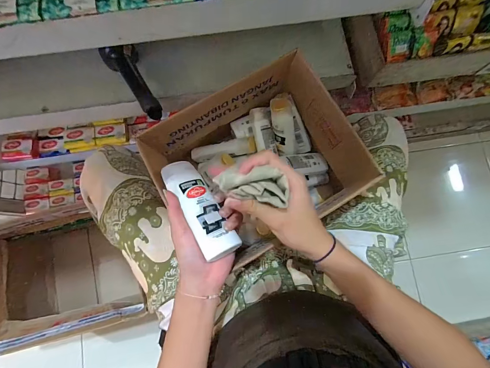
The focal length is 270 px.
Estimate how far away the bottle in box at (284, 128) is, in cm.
48.9
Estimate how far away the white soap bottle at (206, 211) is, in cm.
33.4
